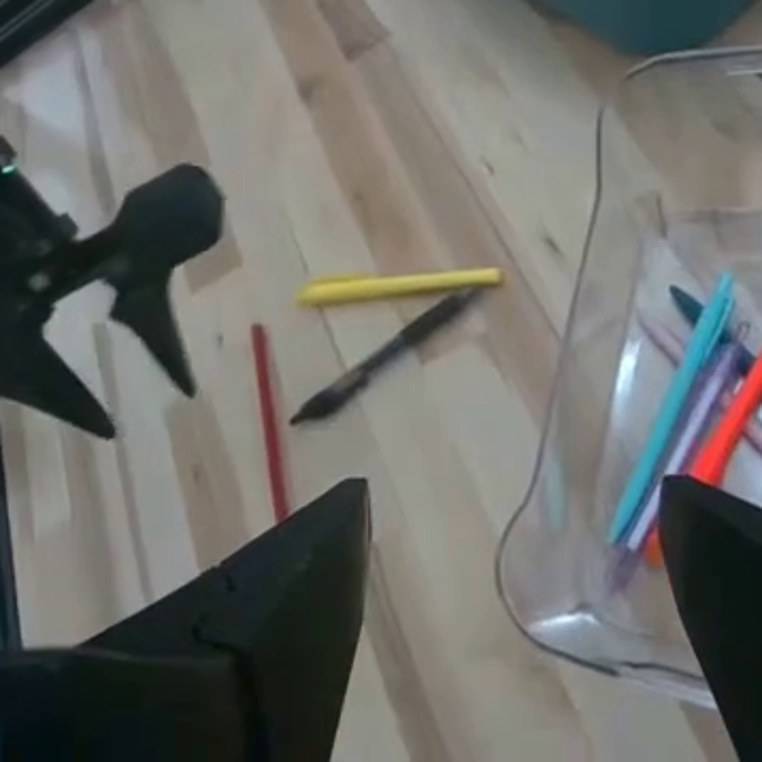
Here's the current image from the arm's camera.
Operator: Excluding the object nearer the left edge of the view, which one remains, the red stick at x=267, y=422 or the black pen at x=384, y=358?
Robot: the black pen
Operator: If something were placed exactly halfway between the red stick at x=267, y=422 and the black pen at x=384, y=358, would it appear to the left of the red stick at x=267, y=422?
Robot: no
Operator: If a horizontal line swept down the image from its top edge, which would it touch first, the yellow stick at x=399, y=284 or the red stick at x=267, y=422?
Robot: the yellow stick
